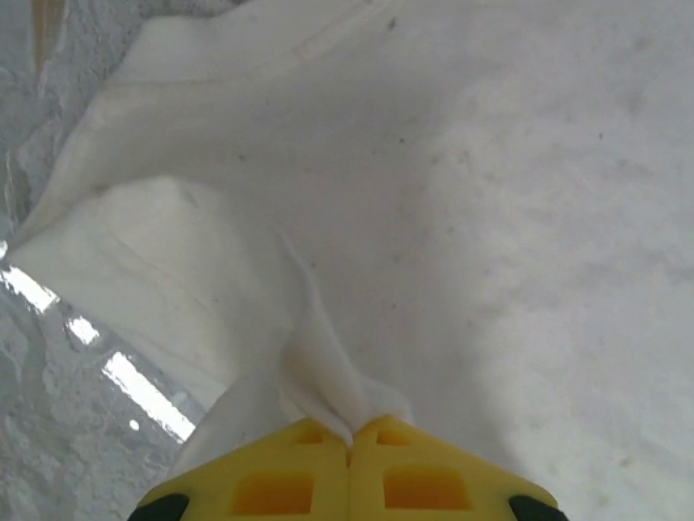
The distance between the lens and pixel (376,461) is 7.2 centimetres.
From the viewpoint of this photo, pixel (113,424) is 21.3 centimetres away.
The actual distance between pixel (376,461) and pixel (202,373) is close to 15.3 centimetres.
Pixel (280,231) appears at a camera distance of 20.4 centimetres.
For pixel (321,464) versus pixel (202,373), the deeper object is pixel (202,373).
